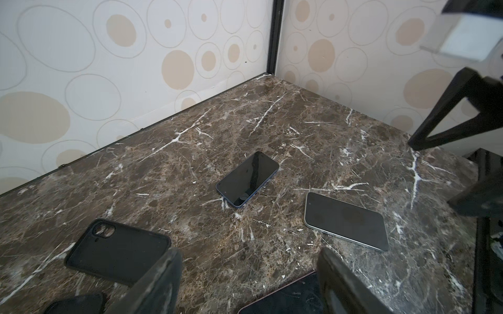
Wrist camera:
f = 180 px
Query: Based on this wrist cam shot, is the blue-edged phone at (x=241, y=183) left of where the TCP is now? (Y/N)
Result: Y
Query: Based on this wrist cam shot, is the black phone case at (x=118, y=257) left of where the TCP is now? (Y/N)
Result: Y
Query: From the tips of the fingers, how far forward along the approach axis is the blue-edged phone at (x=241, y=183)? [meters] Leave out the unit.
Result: 0.251
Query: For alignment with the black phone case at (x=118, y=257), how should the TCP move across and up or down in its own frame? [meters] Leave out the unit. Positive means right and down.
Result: [-0.211, 0.178]
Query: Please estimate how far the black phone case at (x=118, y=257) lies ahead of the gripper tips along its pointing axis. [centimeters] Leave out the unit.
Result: 12.8
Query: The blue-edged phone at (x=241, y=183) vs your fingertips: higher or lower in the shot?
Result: higher
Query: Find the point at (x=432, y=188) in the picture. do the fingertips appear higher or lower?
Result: lower
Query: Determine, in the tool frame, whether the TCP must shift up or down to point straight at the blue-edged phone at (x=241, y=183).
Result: down
